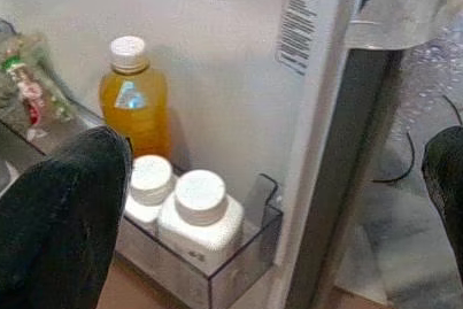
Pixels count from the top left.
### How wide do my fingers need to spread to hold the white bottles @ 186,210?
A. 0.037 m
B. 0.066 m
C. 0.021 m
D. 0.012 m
B

